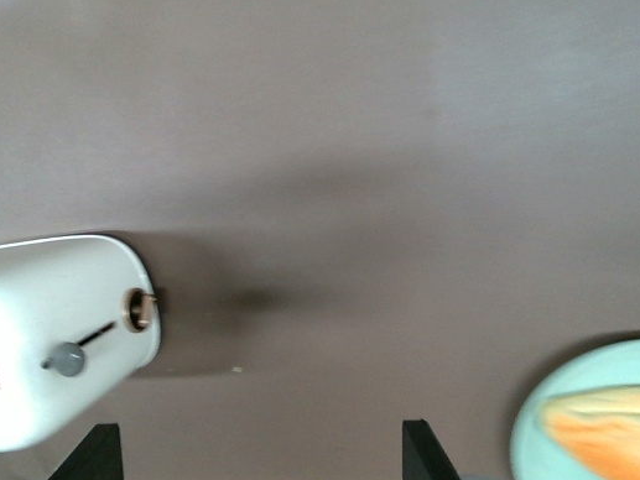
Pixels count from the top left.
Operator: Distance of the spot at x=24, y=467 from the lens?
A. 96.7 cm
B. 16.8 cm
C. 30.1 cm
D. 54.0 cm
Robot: D
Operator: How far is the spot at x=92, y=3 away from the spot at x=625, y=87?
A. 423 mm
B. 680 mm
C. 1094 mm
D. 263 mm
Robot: A
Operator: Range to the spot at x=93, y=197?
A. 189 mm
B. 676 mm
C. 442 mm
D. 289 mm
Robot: C
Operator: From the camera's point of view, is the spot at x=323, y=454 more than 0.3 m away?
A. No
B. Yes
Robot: B
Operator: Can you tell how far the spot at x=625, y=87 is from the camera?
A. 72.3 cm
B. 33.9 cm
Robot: B
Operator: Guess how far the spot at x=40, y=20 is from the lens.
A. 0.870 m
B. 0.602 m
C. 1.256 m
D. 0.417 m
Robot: D
